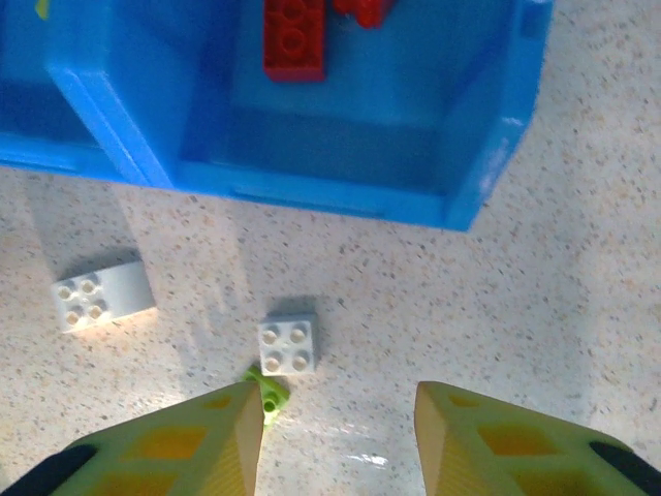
Query: The longer white lego at (101,295) is how far from the camera?
(A) 9.6 in
(B) 6.3 in
(C) 14.5 in
Result: A
Query: Estimate the camera's range to the lime green lego at (270,395).
(A) 46.1 in
(B) 21.2 in
(C) 9.7 in
(D) 4.5 in
Result: C
Query: In terms of distance to the camera, which is greater: the point at (105,443) or the point at (404,452)?
(A) the point at (404,452)
(B) the point at (105,443)
Result: A
Query: How far would I have to move to get from the longer white lego at (101,295) to the blue tray at (311,190) in a straight line?
(A) 9.1 in
(B) 6.0 in
Result: B
Query: Is the camera closer to the point at (170,38) than to the point at (407,75)?
(A) Yes
(B) No
Result: A
